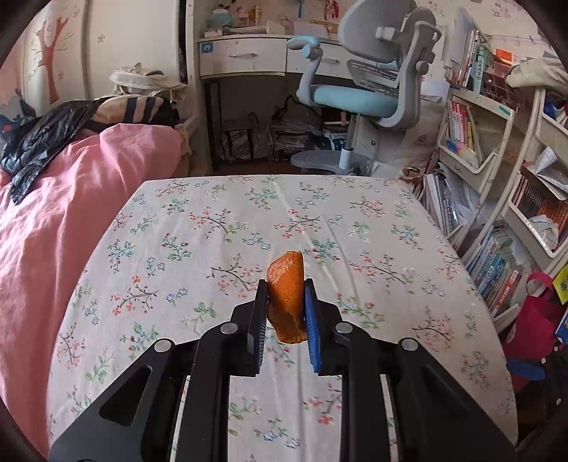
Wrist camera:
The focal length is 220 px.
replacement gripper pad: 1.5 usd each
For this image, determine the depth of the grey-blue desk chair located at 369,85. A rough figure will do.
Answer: 541 mm
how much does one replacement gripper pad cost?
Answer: one replacement gripper pad costs 1.5 usd.
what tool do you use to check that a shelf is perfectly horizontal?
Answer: a spirit level
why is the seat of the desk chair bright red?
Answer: it isn't red, it's blue.
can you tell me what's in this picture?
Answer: a black gripper reaches over a white floral cloth with a small orange-brown object between its fingers, with a desk, a swivel chair, shelves of books and a pink cloth around it.
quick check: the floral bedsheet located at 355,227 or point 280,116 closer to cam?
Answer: The floral bedsheet located at 355,227
